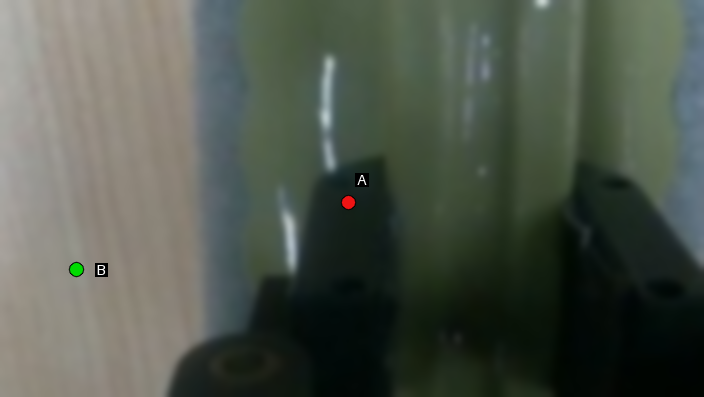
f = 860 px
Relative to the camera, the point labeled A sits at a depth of 9.2 centimeters.
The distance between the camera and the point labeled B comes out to 20.3 centimeters.
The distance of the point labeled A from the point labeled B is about 12.9 centimeters.
